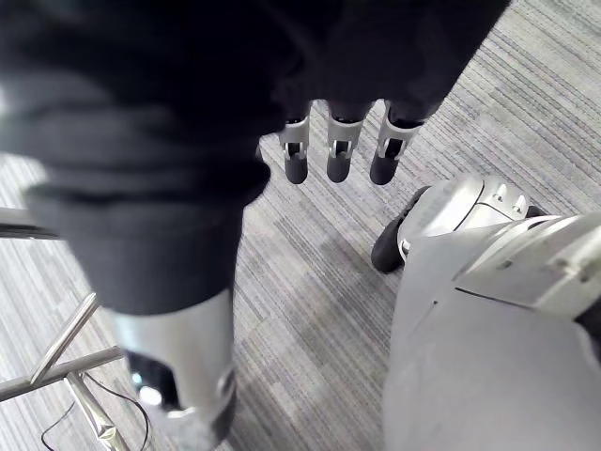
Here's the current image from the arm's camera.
Of the spot at pixel (128, 272) and the spot at pixel (177, 378), the more remote from the camera is the spot at pixel (177, 378).
Taking depth into account, the spot at pixel (27, 318) and the spot at pixel (350, 347) are 101.7 centimeters apart.
The spot at pixel (100, 242) is at a depth of 6.6 centimeters.
Taking depth into account, the spot at pixel (160, 235) and the spot at pixel (100, 242) are 1.4 centimeters apart.
In this image, the depth of the spot at pixel (350, 347) is roughly 58.3 centimeters.
Of the pair the spot at pixel (389, 229) and the spot at pixel (160, 235), the one farther out is the spot at pixel (389, 229).
